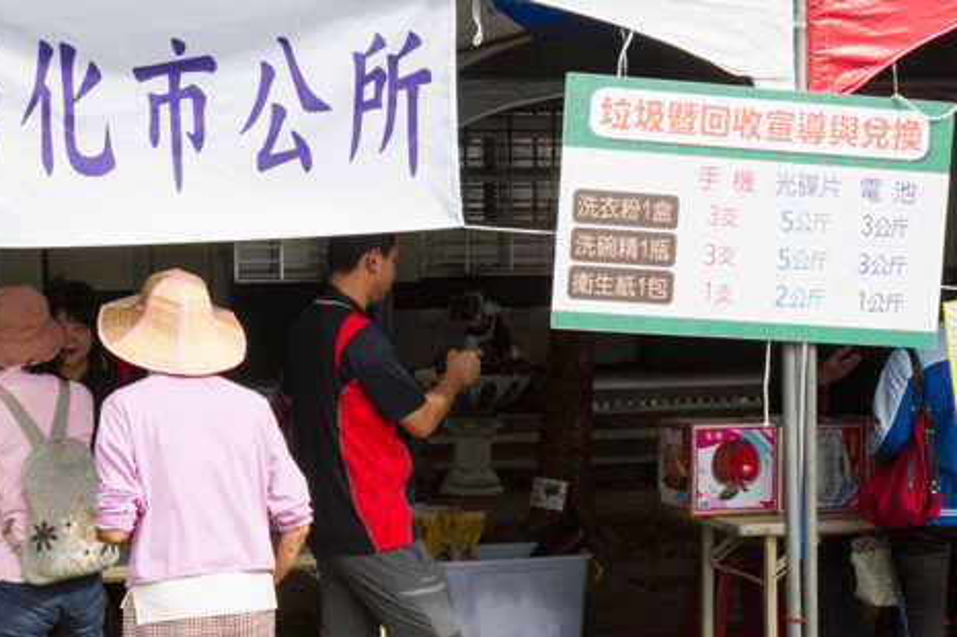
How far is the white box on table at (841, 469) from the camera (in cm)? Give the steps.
Edges: (844, 418), (844, 511)
True size ≈ 35.3 cm
Size in pixels = 511 - 418 = 93 px
Focal length ≈ 1260 px
Depth = focal length × true size / size in pixels = 1260 × 35.3 / 93 = 478.3 cm
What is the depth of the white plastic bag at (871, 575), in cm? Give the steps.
Edges: (869, 535), (877, 607)
True size ≈ 26.8 cm
Size in pixels = √((877 - 869)² + (607 - 535)²) = 72 px
Depth = focal length × true size / size in pixels = 1260 × 26.8 / 72 = 469.0 cm
